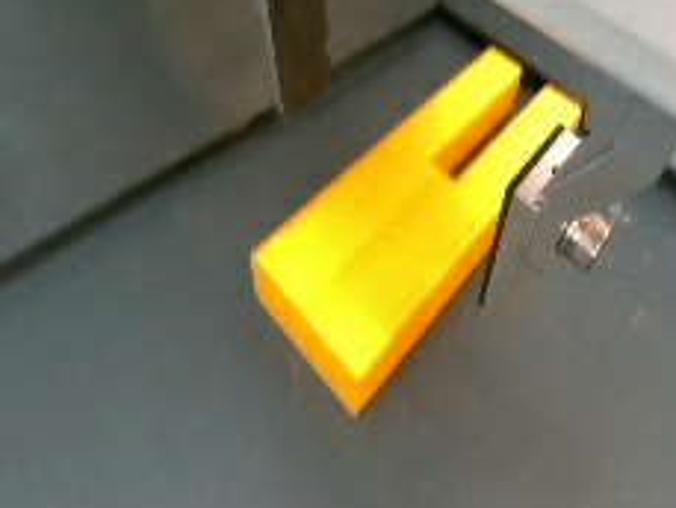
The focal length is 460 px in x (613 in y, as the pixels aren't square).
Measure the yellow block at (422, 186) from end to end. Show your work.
Actual size ≈ 15.0 cm
Endpoints: (297, 343), (519, 67)
Size in the image = sqrt((519 - 297)^2 + (343 - 67)^2) = 354 px
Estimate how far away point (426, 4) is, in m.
0.265
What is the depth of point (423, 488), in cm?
14.4
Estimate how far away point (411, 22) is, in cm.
26.2
